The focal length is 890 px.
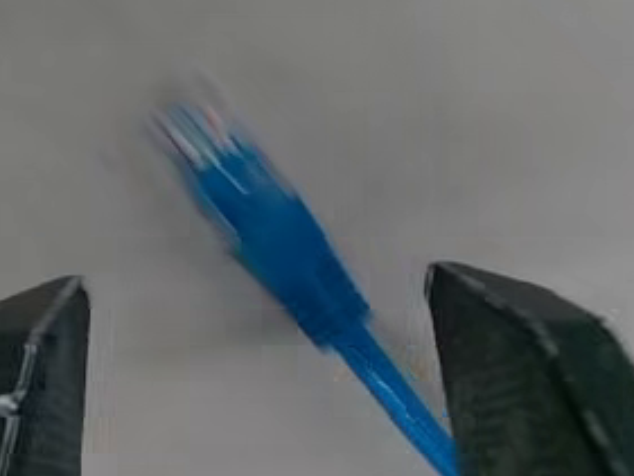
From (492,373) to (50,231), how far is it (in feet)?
0.196

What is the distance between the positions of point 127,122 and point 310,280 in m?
0.034

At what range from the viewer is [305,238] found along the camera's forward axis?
0.127 meters

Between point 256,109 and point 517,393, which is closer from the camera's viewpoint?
point 517,393

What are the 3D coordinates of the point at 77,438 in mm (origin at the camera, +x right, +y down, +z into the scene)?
(-26, 22, 94)

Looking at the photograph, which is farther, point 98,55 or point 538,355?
point 98,55

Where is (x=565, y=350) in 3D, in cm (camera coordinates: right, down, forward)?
(2.0, 0.9, 7.6)

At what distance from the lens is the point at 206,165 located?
12.3 centimetres

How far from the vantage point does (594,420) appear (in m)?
0.070

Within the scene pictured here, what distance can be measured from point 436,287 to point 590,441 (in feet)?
0.128

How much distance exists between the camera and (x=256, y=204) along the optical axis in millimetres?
125

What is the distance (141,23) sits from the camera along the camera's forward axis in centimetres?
12.0

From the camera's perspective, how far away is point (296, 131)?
129mm

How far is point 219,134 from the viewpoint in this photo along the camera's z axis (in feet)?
0.408

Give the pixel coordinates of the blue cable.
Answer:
(247, 197)

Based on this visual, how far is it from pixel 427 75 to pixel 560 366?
0.233 feet

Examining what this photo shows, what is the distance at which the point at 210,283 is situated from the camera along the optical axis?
12.2 centimetres
